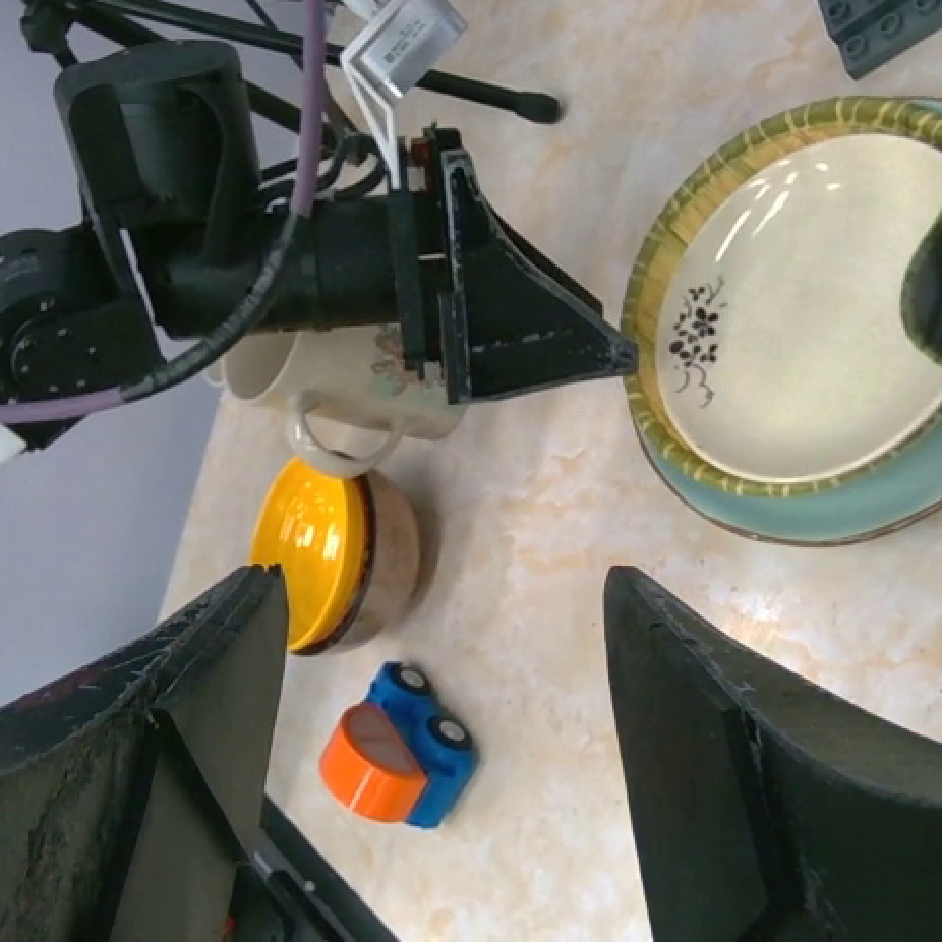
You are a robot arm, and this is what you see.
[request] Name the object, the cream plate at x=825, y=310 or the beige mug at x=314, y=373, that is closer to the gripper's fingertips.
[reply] the cream plate
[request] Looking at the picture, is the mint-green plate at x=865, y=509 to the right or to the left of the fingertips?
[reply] right
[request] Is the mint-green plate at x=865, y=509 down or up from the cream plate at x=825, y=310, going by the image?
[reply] down
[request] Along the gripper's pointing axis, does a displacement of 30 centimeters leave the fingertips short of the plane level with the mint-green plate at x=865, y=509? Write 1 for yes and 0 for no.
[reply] 0
